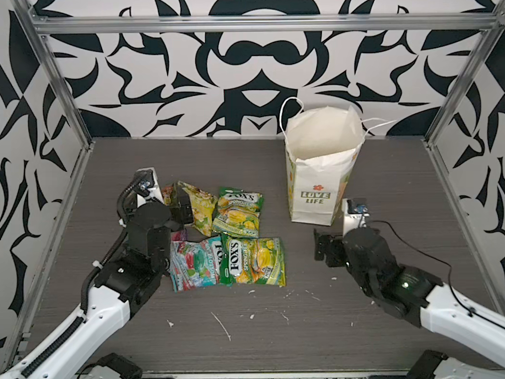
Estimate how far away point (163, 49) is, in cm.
102.1
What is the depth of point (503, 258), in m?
0.945
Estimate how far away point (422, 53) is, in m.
1.037
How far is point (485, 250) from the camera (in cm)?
102.2
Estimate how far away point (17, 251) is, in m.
0.904
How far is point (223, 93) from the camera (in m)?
1.150
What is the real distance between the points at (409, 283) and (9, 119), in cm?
94.2
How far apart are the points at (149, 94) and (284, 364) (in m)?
0.848
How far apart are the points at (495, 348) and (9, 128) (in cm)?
105.1
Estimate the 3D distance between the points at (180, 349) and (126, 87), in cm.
76.3
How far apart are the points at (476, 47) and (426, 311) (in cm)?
81.1
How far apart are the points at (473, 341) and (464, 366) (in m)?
0.157
